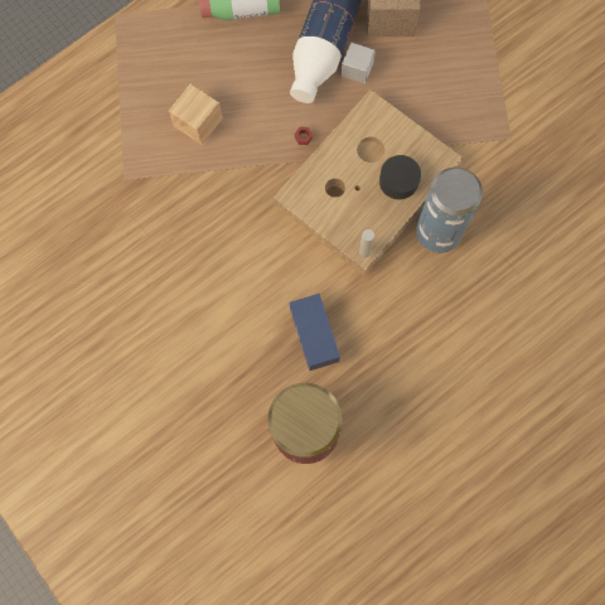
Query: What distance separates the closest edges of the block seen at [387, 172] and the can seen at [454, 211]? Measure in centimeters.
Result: 0.7
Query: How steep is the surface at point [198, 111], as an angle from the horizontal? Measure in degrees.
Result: 0
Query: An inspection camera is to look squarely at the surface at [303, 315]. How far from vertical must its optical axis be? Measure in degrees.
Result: 0
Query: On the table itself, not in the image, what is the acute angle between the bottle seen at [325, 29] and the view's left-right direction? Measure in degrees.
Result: 71
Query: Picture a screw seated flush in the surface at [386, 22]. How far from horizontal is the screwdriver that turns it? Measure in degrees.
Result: 0
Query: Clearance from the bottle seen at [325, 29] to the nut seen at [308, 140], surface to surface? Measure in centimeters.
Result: 2.9
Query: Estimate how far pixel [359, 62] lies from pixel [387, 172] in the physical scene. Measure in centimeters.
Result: 15.2
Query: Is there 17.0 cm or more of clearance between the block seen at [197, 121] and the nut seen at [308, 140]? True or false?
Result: False.
